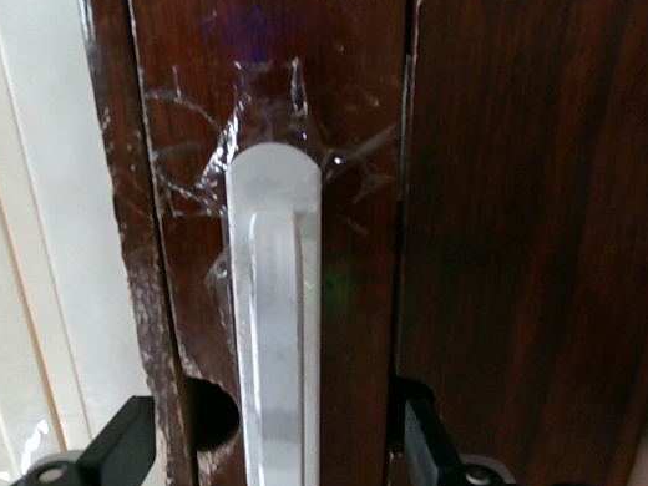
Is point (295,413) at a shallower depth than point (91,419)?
Yep

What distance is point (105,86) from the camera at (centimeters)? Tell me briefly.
The z-distance from the camera to point (105,86) is 14.1 cm.

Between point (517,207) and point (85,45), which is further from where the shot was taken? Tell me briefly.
Between point (85,45) and point (517,207), the more distant from the lens is point (517,207).

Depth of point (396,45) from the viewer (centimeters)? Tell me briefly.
From the lens, point (396,45) is about 14.2 cm away.

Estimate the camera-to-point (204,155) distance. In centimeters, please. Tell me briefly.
The camera is separated from point (204,155) by 15.1 cm.

